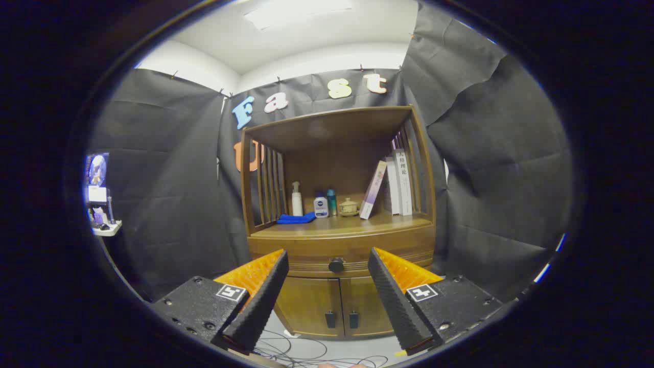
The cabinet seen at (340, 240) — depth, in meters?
~0.415 meters
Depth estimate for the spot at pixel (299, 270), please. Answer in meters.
~0.422 meters
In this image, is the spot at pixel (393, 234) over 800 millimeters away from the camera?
no
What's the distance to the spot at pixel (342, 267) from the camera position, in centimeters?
~37.4 centimeters
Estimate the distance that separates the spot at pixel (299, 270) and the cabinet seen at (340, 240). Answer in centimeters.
~17.0 centimeters
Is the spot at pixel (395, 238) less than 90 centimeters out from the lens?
yes
